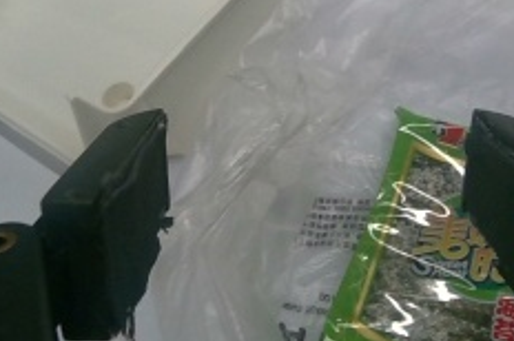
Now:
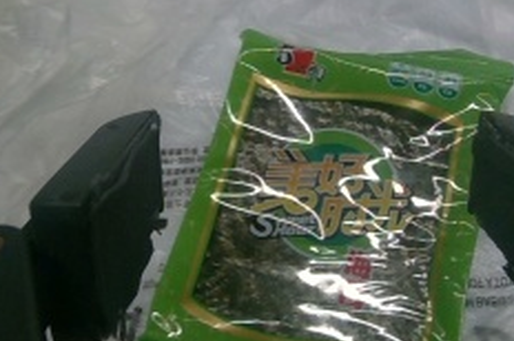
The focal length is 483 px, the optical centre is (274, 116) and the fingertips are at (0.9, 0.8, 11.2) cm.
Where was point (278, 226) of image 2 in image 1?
[435, 268]
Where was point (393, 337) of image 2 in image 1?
out of view
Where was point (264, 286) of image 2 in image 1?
[424, 316]
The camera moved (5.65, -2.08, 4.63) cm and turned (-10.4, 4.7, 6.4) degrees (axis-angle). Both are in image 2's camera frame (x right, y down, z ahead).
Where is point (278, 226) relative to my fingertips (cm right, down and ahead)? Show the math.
In image 1: (435, 268)
Lens distortion: small
Corrected for the turn = (435, 268) rotated by (10.4, -4.7, -6.4) degrees = (397, 158)
Disparity in x = 397 − 278 = 119 px
Pixels from centre = 397 − 274 = 123 px
Depth = (focal length × move right − pixels from centre × move ahead) ÷ disparity = (483 × 5.65 − 123 × 4.63) ÷ 119 = (2728.95 − 569.49) ÷ 119 = 2159.46 ÷ 119 = 18.1 cm
Right of the camera = (x − centre x) × depth ÷ focal length = (278 − 274) × 18.1 ÷ 483 = 0.1 cm
Down from the camera = (y − centre y) × depth ÷ focal length = (226 − 116) × 18.1 ÷ 483 = 4.1 cm
Offset = (right, down, depth) − fingertips = (0.1, 4.1, 18.1) − (0.9, 0.8, 11.2) = (-0.8, 3.3, 6.9) cm
Between the fingers? no
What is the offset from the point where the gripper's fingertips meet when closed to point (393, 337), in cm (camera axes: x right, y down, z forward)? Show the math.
In image 1: out of view, so can't triangulate
Depth ≈ 15.8 cm
Right of the camera = (x − centre x) × depth ÷ focal length = (393 − 274) × 15.8 ÷ 483 = 3.9 cm
Down from the camera = (y − centre y) × depth ÷ focal length = (337 − 116) × 15.8 ÷ 483 = 7.2 cm
Offset = (right, down, depth) − fingertips = (3.9, 7.2, 15.8) − (0.9, 0.8, 11.2) = (3.0, 6.4, 4.6) cm
Between the fingers? no
